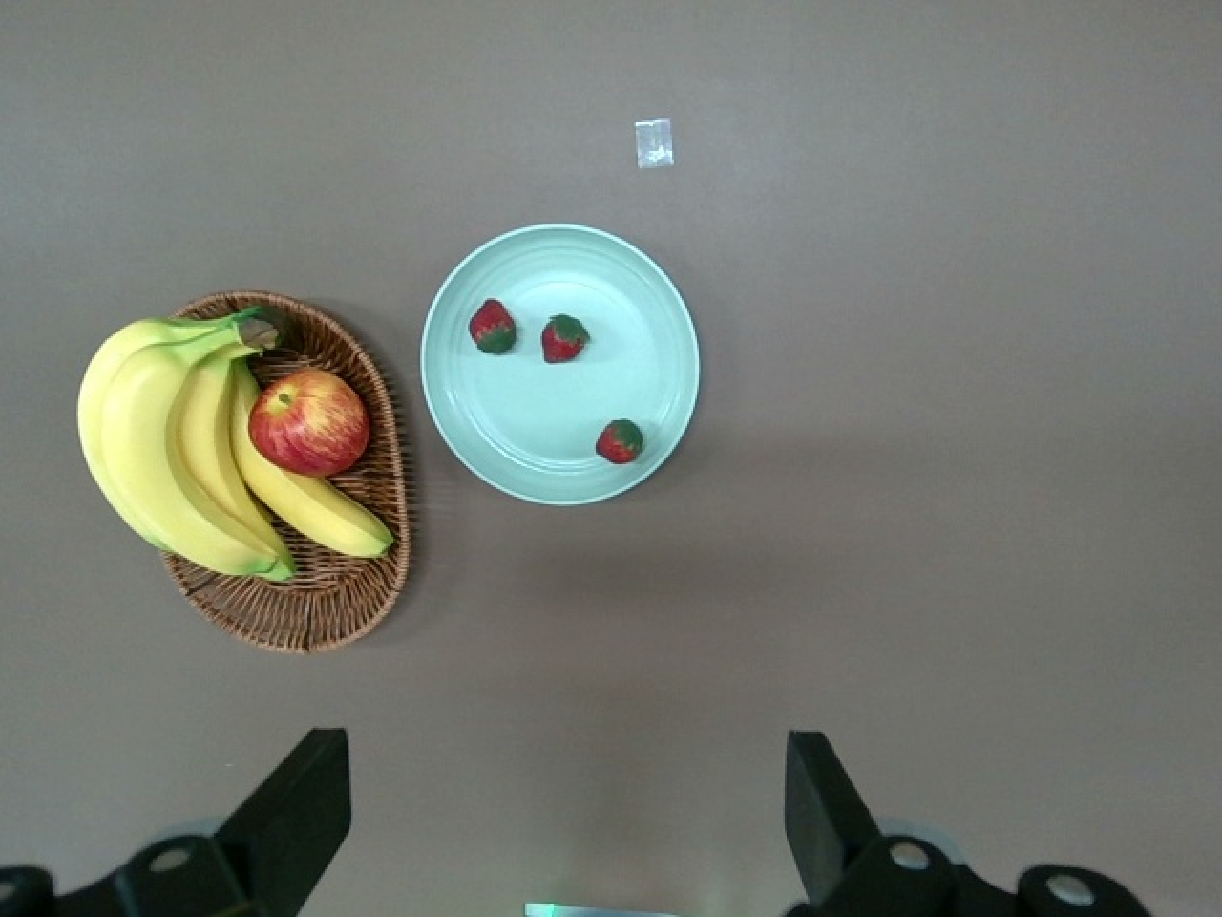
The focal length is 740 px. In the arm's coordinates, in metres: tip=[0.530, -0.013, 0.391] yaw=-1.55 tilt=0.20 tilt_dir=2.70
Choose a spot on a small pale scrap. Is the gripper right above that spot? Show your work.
Small pale scrap: at (653, 144)
Spot straight below the gripper: (651, 409)
Error right in the picture: about 0.002 m
Error up in the picture: about 0.182 m
Picture right, in the arm's axes = (cos(yaw), sin(yaw)) = (cos(-1.55), sin(-1.55)) = (0.021, -1.000)
Picture up, in the arm's axes = (-sin(yaw), cos(yaw)) = (1.000, 0.021)
Move = error right * picture right + error up * picture up = 0.002 * (0.021, -1.000) + 0.182 * (1.000, 0.021) = (0.182, 0.002) m
Goal = tip + move = (0.530, -0.013) + (0.182, 0.002) = (0.712, -0.011) m
Length of the move = sqrt(0.182^2 + 0.002^2) = 0.182 m
Lined up (within 0.02 m)? 0.182 >= 0.02, so no
